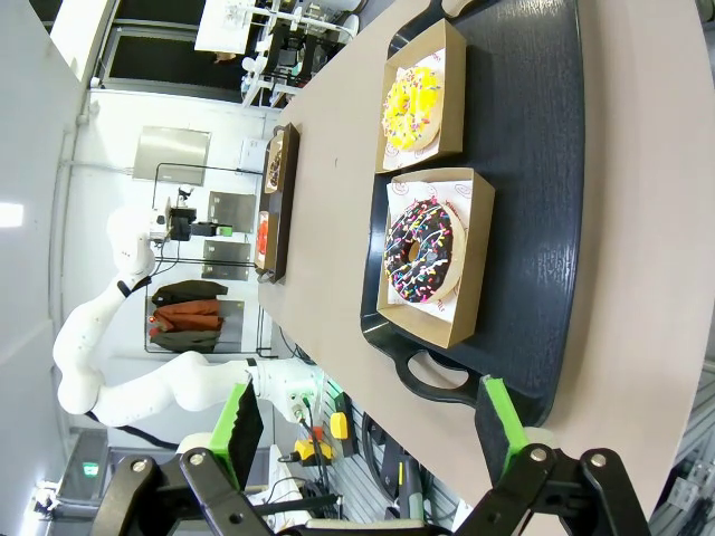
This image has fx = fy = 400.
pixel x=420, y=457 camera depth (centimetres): 40.6
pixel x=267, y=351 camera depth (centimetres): 452.1
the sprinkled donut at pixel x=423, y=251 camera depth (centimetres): 34.4
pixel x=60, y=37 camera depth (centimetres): 277.2
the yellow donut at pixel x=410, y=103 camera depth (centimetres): 38.3
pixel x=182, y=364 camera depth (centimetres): 97.6
